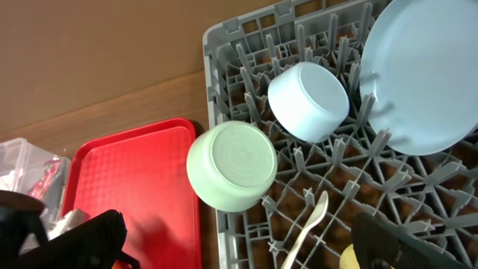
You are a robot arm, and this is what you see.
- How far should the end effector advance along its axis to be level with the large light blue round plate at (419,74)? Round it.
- Approximately 0.23 m
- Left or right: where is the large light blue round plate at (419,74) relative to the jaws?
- Right
